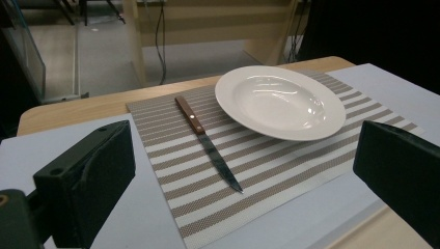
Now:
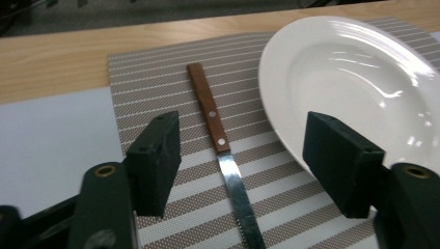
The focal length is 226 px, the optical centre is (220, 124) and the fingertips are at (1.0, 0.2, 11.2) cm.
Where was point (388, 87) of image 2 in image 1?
[289, 90]
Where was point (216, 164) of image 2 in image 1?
[198, 140]
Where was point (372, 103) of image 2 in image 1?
[282, 100]
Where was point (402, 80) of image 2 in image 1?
[294, 86]
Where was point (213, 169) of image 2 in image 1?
[196, 143]
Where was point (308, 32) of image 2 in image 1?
[239, 75]
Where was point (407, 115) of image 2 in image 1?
[304, 101]
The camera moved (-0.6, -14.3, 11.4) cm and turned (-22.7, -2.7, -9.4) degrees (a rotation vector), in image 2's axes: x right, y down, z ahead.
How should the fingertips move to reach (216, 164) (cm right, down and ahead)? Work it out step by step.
Match in image 1: (198, 140)
Lens distortion: small
Corrected for the turn = (198, 140) rotated by (22.7, 2.7, 9.4) degrees = (213, 45)
Parallax in y = 45 - 164 = -119 px
Pixels from centre = 45 - 124 = -79 px
Depth = (focal length · move down - pixels from centre · move ahead) / parallax = (226 · (-14.3) - (-79) · 11.4) / (-119) = (-3231.8 - (-900.6)) / (-119) = -2331.2 / (-119) = 19.6 cm
Right of the camera = (x - centre x) · depth / focal length = (216 - 220) · 19.6 / 226 = -0.3 cm
Down from the camera = (y - centre y) · depth / focal length = (164 - 124) · 19.6 / 226 = 3.5 cm
From the fingertips = (right, down, depth) - fingertips = (-0.3, 3.5, 19.6) - (1.0, 0.2, 11.2) = (-1.3, 3.3, 8.4) cm
Between the fingers? no
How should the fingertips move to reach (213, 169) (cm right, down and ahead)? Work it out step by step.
Match in image 1: (196, 143)
Lens distortion: small
Corrected for the turn = (196, 143) rotated by (22.7, 2.7, 9.4) degrees = (211, 48)
Parallax in y = 48 - 169 = -121 px
Pixels from centre = 48 - 124 = -76 px
Depth = (focal length · move down - pixels from centre · move ahead) / parallax = (226 · (-14.3) - (-76) · 11.4) / (-121) = (-3231.8 - (-866.4)) / (-121) = -2365.4 / (-121) = 19.5 cm
Right of the camera = (x - centre x) · depth / focal length = (213 - 220) · 19.5 / 226 = -0.6 cm
Down from the camera = (y - centre y) · depth / focal length = (169 - 124) · 19.5 / 226 = 3.9 cm
From the fingertips = (right, down, depth) - fingertips = (-0.6, 3.9, 19.5) - (1.0, 0.2, 11.2) = (-1.6, 3.7, 8.3) cm
Between the fingers? no
